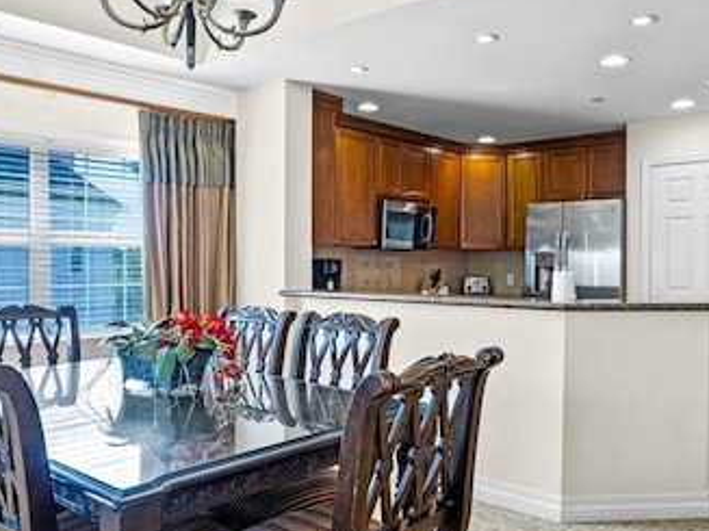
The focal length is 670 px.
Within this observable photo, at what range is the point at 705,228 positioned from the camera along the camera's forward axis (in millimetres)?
4994

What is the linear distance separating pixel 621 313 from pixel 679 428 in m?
0.64

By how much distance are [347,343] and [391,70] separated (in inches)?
78.1

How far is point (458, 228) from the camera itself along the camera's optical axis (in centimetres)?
633

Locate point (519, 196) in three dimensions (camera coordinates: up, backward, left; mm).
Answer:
(656, -6216, -1571)

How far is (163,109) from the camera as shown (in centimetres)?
438

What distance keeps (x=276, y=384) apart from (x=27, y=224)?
2213mm

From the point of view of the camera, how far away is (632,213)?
5386 mm

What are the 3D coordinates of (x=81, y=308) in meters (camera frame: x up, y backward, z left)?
(-0.27, -4.24, 1.66)

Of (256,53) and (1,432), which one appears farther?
(256,53)

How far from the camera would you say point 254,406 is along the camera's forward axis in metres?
2.25

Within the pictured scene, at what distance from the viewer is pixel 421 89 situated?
4464 millimetres

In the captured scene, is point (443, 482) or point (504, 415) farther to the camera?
point (504, 415)

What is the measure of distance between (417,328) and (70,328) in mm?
1867

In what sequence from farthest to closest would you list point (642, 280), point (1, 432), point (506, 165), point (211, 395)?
point (506, 165), point (642, 280), point (211, 395), point (1, 432)

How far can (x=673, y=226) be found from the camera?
17.0 feet

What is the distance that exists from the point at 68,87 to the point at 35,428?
9.72 ft

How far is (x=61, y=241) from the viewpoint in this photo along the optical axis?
4.15 meters

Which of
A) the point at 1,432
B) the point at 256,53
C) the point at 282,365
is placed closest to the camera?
the point at 1,432

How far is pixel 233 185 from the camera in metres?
4.65

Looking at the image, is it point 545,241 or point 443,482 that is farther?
point 545,241

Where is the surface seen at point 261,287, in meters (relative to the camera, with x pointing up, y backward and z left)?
(-0.14, -4.49, 0.60)

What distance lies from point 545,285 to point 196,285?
3.12 meters
